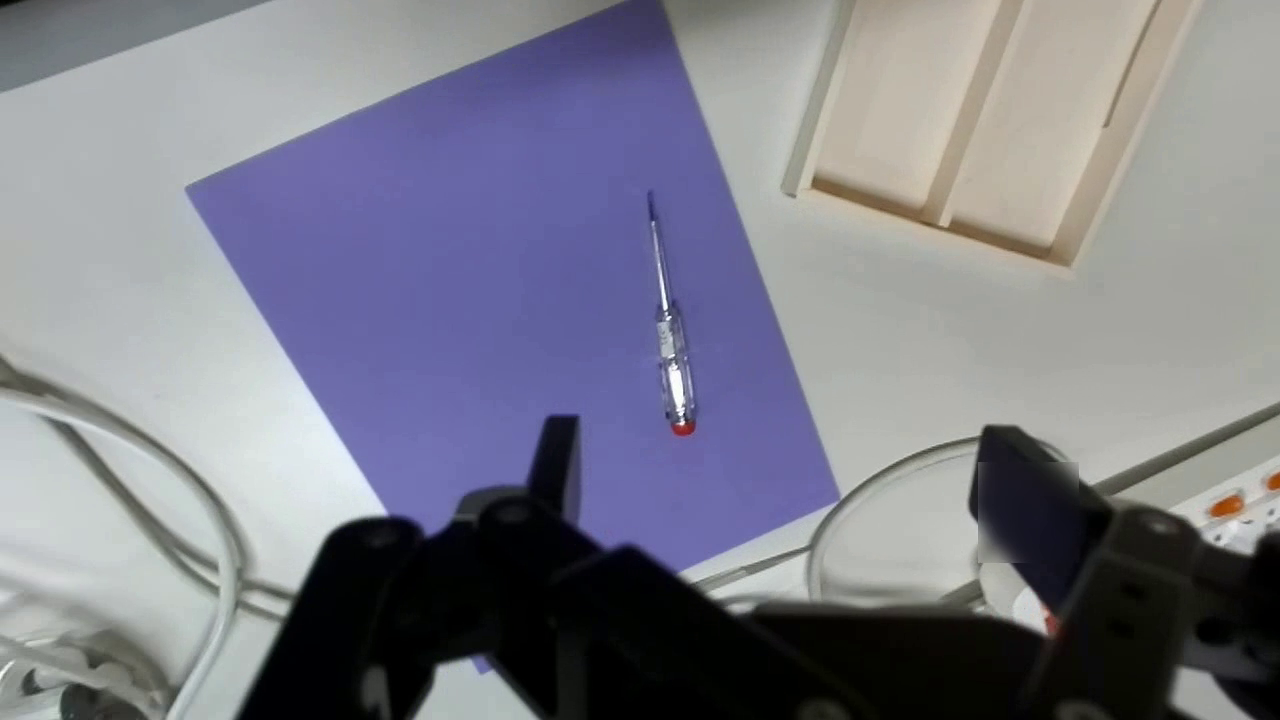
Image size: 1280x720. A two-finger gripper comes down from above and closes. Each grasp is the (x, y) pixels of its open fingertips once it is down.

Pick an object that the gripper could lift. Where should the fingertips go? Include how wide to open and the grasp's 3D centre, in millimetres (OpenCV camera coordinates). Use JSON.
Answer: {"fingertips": [[650, 388], [705, 382]], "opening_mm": 33, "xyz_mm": [20, 13, 437]}

